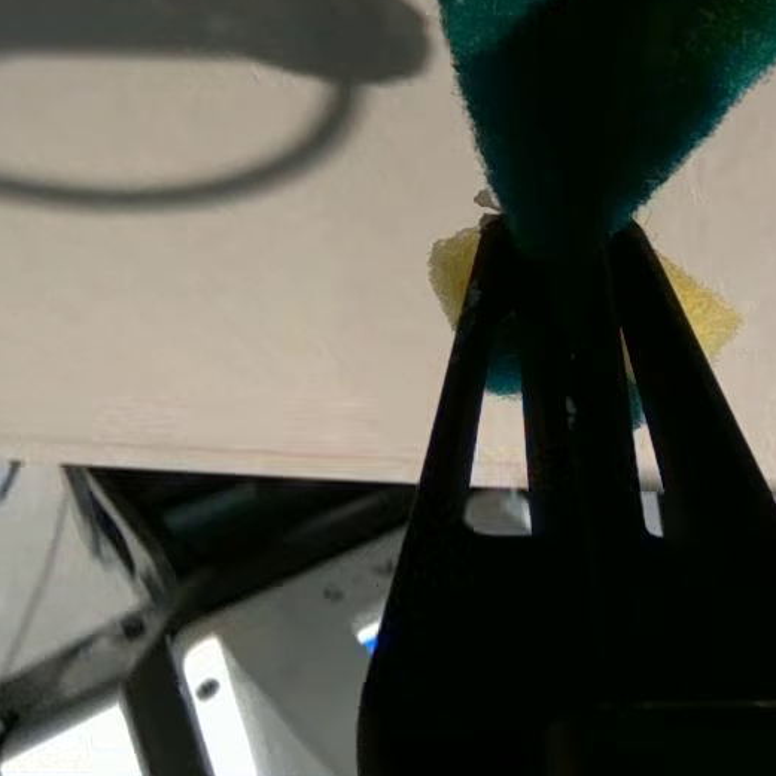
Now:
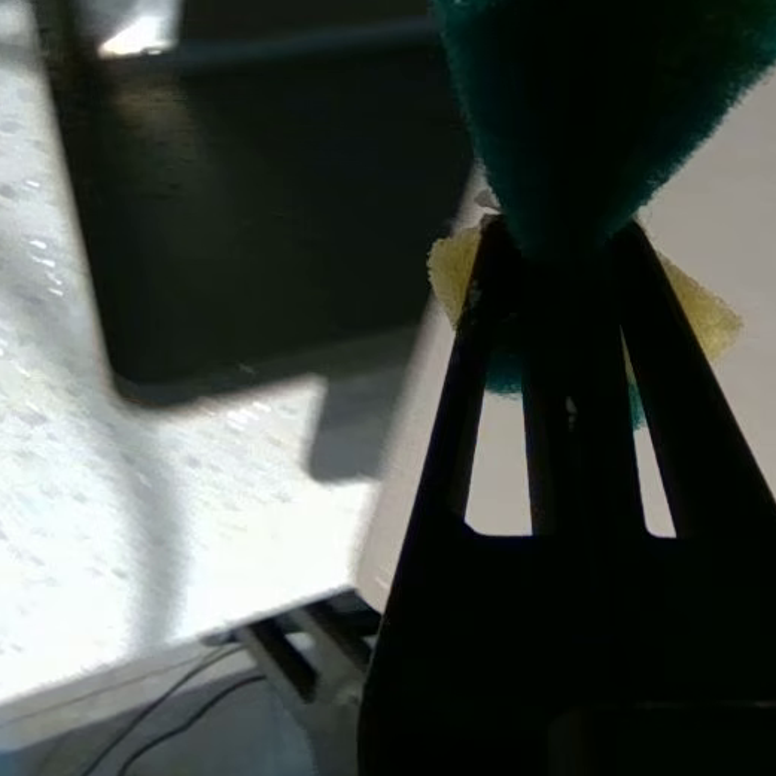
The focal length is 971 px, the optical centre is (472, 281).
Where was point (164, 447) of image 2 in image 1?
out of view
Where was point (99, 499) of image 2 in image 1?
out of view
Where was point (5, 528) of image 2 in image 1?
out of view
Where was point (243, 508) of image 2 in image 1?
out of view
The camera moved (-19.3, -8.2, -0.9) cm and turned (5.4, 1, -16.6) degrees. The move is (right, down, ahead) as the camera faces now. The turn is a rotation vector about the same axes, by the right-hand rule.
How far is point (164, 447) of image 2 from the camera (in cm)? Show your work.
In image 1: out of view, so can't triangulate
Estimated depth ≈ 27.3 cm
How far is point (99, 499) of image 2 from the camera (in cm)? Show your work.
In image 1: out of view, so can't triangulate
Estimated depth ≈ 27.3 cm
